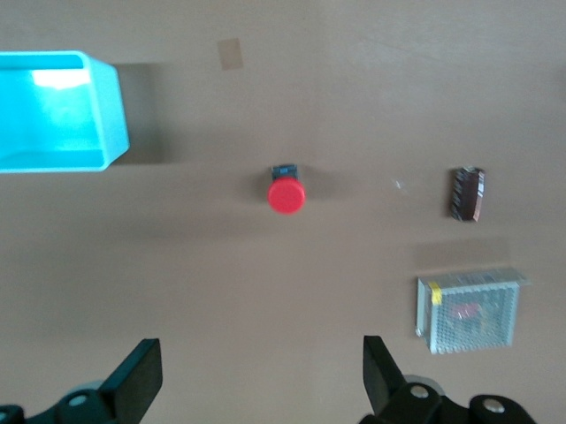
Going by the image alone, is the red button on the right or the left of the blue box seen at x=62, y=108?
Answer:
Right
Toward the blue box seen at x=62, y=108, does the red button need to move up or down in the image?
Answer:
Up
